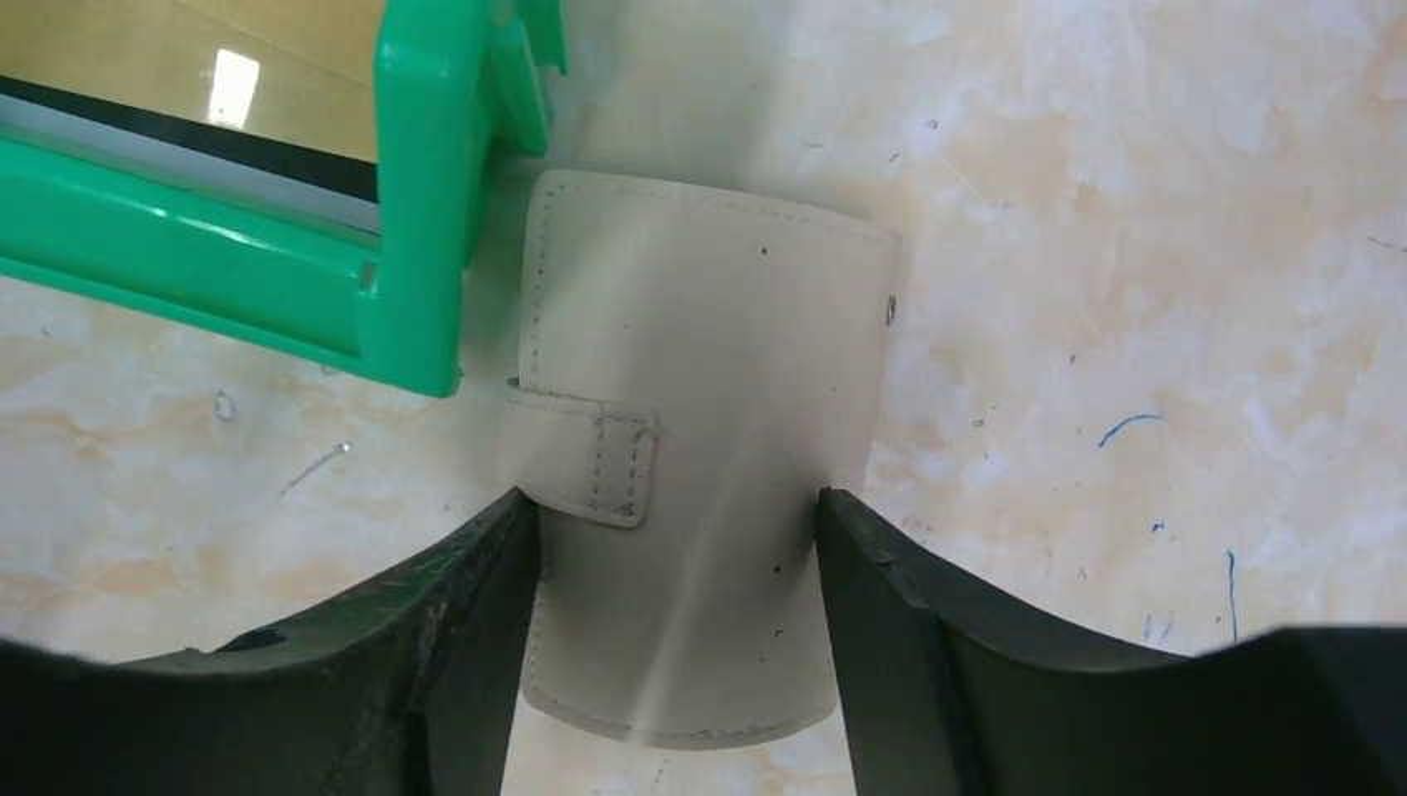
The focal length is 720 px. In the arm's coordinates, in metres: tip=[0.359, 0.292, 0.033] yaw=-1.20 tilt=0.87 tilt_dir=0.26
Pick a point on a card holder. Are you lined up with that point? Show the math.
Card holder: pixel (689, 480)
Spot straight below the gripper: (684, 501)
Gap right in the image ~ -0.001 m
Gap up in the image ~ 0.006 m
Image right, in the arm's axes = (cos(yaw), sin(yaw)) = (cos(-1.20), sin(-1.20)) = (0.362, -0.932)
Image up, in the arm's axes = (-sin(yaw), cos(yaw)) = (0.932, 0.362)
Move = gap right * image right + gap up * image up = -0.001 * (0.362, -0.932) + 0.006 * (0.932, 0.362) = (0.005, 0.003) m
Goal = tip + move = (0.359, 0.292) + (0.005, 0.003) = (0.364, 0.295) m
Length of the move = sqrt(0.005**2 + 0.003**2) = 0.006 m
Lined up (within 0.02 m)? 0.006 < 0.02, so yes
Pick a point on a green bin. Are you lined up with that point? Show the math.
Green bin: pixel (413, 214)
Spot straight below the gripper: (684, 501)
Gap right in the image ~ -0.041 m
Gap up in the image ~ 0.045 m
Image right, in the arm's axes = (cos(yaw), sin(yaw)) = (cos(-1.20), sin(-1.20)) = (0.362, -0.932)
Image up, in the arm's axes = (-sin(yaw), cos(yaw)) = (0.932, 0.362)
Move = gap right * image right + gap up * image up = -0.041 * (0.362, -0.932) + 0.045 * (0.932, 0.362) = (0.027, 0.055) m
Goal = tip + move = (0.359, 0.292) + (0.027, 0.055) = (0.386, 0.347) m
Length of the move = sqrt(0.027**2 + 0.055**2) = 0.061 m
Lined up (within 0.02 m)? 0.061 >= 0.02, so no
